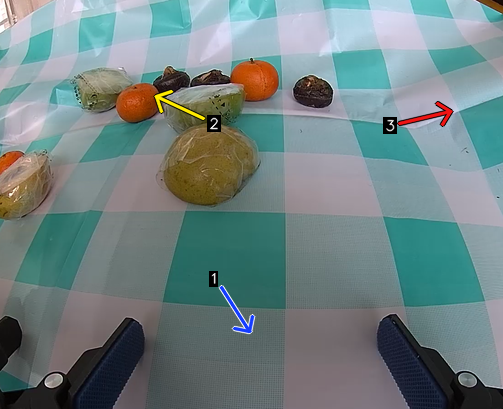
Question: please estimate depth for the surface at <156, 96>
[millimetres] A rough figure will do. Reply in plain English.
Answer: The camera is 234 millimetres from the surface at <156, 96>.

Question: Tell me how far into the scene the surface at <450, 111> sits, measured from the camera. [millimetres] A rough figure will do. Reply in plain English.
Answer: Roughly 196 millimetres.

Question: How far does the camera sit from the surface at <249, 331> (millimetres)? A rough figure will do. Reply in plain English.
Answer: 109 millimetres, roughly.

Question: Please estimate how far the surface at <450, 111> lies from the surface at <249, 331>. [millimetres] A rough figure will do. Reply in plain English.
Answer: They're about 242 millimetres apart.

